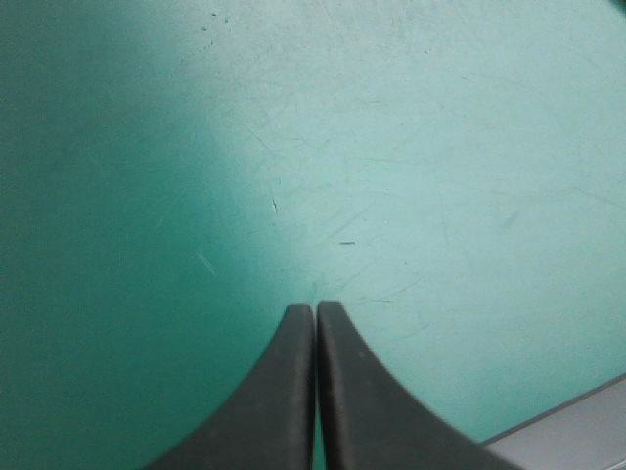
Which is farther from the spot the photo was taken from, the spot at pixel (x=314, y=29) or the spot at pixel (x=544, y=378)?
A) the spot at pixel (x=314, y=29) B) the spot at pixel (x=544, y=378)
A

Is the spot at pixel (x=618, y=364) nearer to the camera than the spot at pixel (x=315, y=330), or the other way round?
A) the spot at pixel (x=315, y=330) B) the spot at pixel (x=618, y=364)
A

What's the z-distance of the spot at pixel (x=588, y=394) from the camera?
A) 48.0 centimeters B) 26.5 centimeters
B

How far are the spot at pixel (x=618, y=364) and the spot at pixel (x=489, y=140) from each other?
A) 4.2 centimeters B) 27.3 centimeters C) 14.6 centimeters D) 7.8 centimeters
C

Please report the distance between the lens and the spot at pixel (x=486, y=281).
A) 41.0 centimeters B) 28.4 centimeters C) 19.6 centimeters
B

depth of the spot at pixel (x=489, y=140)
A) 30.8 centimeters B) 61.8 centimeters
A

